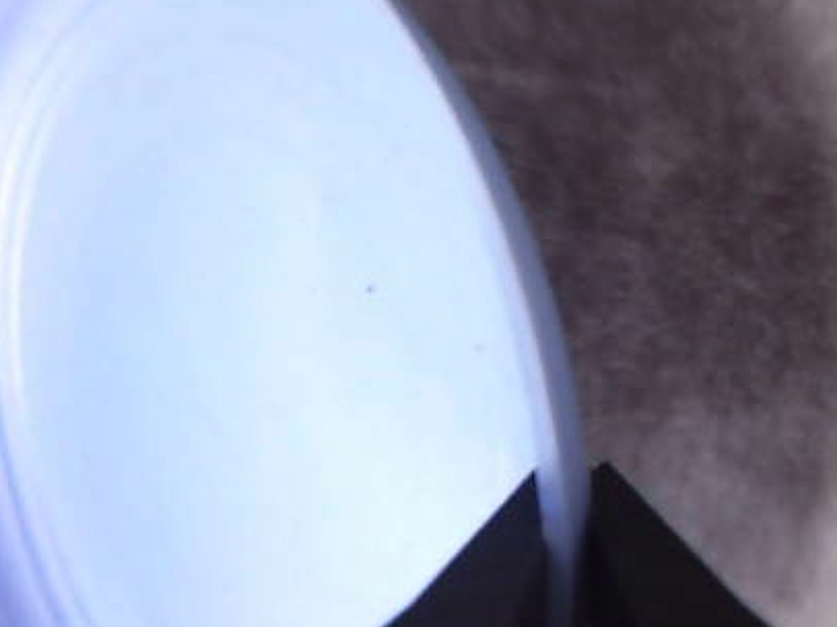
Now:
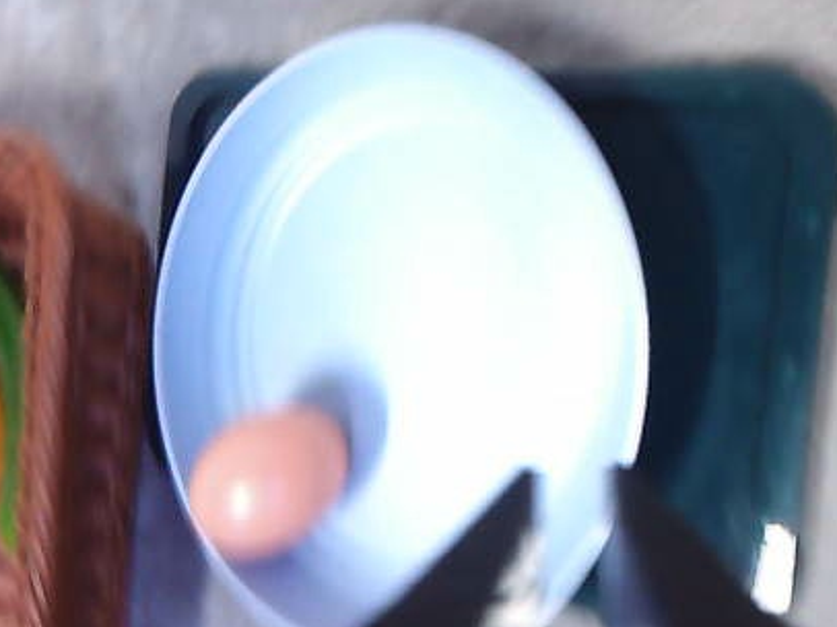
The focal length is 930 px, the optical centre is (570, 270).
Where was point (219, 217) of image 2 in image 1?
out of view
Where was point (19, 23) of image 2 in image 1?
out of view
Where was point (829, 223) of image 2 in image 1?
out of view
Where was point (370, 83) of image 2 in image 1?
out of view
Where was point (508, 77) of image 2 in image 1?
out of view
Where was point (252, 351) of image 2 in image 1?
out of view
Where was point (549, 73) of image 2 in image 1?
out of view
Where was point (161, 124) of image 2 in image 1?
out of view
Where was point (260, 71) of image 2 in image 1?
out of view
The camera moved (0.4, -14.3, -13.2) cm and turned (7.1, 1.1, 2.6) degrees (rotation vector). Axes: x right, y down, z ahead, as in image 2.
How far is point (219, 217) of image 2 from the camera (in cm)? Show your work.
In image 1: out of view, so can't triangulate
Estimated depth ~ 33.0 cm
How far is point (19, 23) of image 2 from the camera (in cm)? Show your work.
In image 1: out of view, so can't triangulate
Estimated depth ~ 43.4 cm
